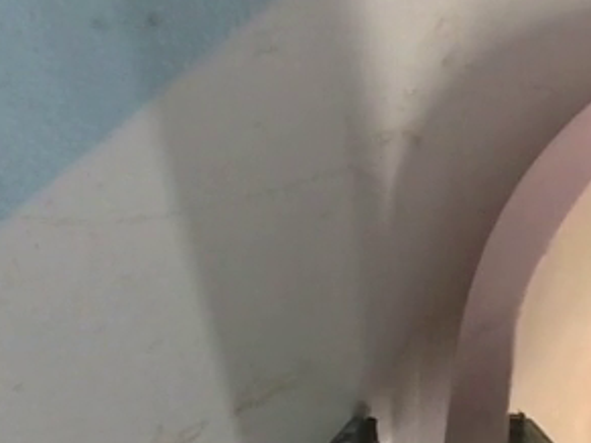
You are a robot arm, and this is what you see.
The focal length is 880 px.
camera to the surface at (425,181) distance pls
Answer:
Close to 0.125 metres.
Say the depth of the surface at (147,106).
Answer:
I'd say 0.097 metres.
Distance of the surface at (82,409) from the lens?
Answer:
Approximately 0.114 metres.
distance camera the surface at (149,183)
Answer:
The camera is 0.102 metres from the surface at (149,183).
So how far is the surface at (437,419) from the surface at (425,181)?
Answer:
Close to 0.056 metres.
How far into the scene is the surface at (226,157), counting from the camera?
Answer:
Roughly 0.105 metres.
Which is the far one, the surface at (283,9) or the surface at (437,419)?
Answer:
The more distant is the surface at (437,419).
